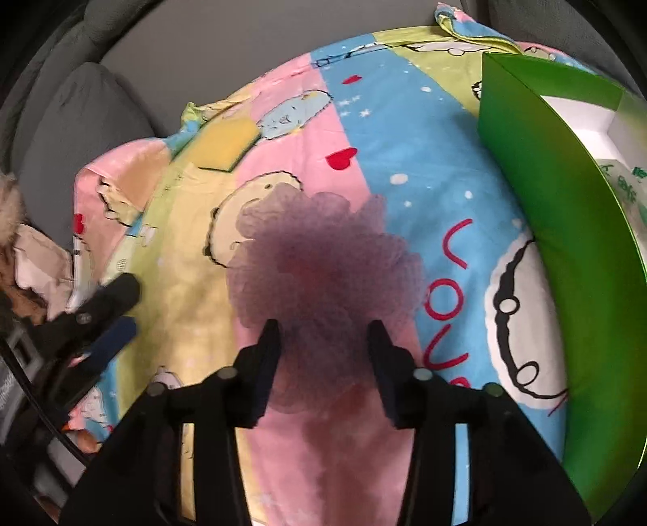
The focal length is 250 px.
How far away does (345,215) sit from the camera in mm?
161

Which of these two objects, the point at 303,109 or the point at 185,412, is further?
the point at 303,109

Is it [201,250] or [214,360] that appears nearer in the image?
[214,360]

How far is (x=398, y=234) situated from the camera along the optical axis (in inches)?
5.75

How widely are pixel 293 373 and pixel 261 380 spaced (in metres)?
0.056

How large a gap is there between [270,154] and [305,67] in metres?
0.234

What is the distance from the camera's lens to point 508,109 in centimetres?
9.3

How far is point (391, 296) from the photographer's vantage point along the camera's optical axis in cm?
13.1

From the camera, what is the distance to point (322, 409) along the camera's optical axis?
123mm

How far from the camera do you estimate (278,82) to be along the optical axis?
337 mm

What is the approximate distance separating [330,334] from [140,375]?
0.722 feet

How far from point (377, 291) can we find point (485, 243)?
0.071m

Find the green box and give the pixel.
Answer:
(546,194)

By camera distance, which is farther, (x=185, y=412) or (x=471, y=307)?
(x=471, y=307)

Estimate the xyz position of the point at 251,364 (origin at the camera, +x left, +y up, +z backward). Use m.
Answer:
(0.028, -0.038, -0.085)

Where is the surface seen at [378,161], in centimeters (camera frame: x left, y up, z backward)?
(-4.1, 7.9, -17.7)

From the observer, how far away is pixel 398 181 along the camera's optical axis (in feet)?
0.532

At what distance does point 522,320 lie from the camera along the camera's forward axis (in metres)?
0.101
